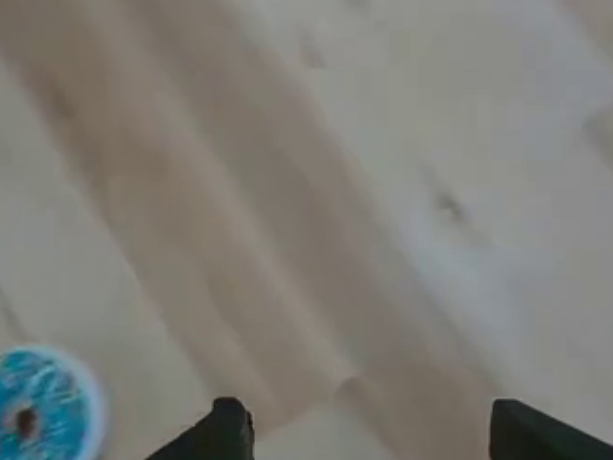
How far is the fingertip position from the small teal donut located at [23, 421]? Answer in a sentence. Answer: Right now, the small teal donut located at [23, 421] is 12.9cm from the gripper tips.
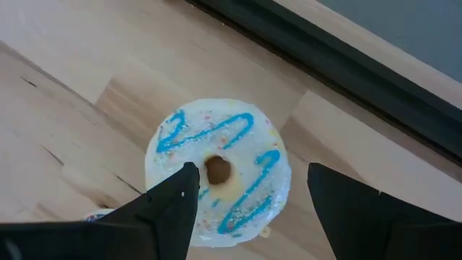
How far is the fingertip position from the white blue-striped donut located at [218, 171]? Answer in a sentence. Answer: Right now, the white blue-striped donut located at [218, 171] is 2.6cm from the gripper tips.
